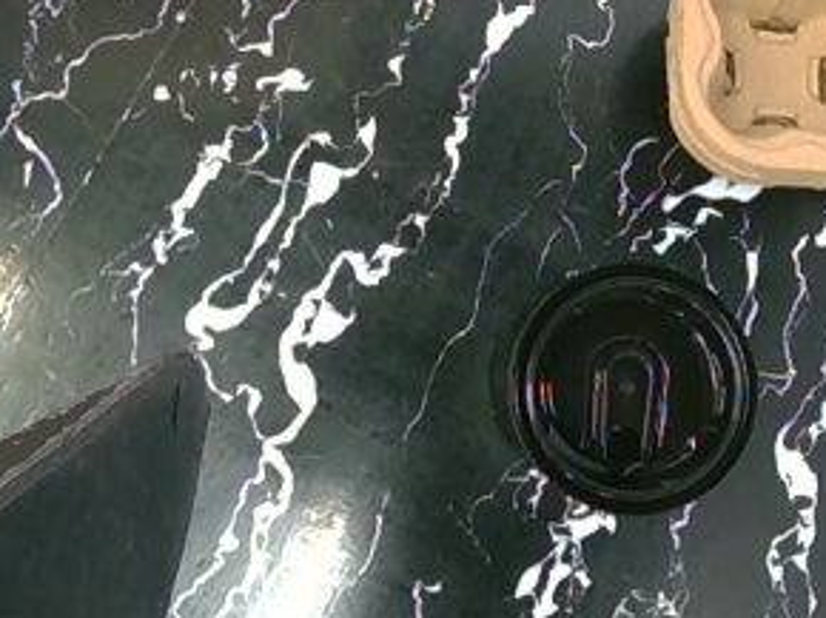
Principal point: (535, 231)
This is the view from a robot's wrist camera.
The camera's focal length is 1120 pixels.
<question>What is the position of the lid expressed in the camera frame? Axes: x right, y down, z forward. Answer in cm.</question>
<answer>3.4, 5.6, 41.4</answer>
<question>Where is the brown pulp cup carrier located with respect to the camera? Answer as x, y, z in cm, with axes x right, y down, z forward.</question>
<answer>13.1, -7.6, 50.3</answer>
